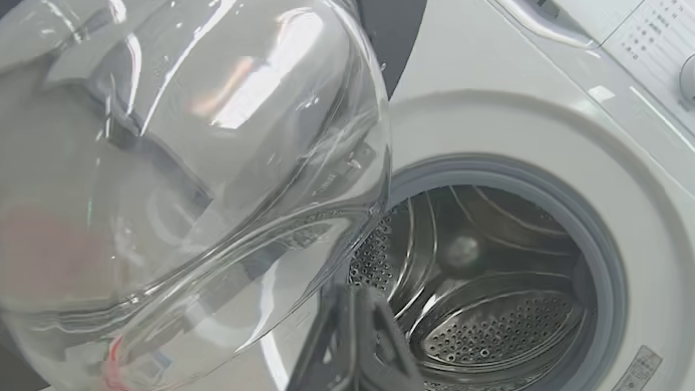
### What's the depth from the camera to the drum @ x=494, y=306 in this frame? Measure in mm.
Roughly 812 millimetres

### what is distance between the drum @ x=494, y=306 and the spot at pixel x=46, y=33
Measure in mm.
Roughly 776 millimetres

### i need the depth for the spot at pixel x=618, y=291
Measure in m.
Roughly 0.472 metres

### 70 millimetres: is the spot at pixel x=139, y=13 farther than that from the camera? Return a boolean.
True

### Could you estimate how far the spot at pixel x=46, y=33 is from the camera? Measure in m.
Roughly 0.160 metres

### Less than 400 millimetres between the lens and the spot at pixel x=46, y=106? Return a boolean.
True

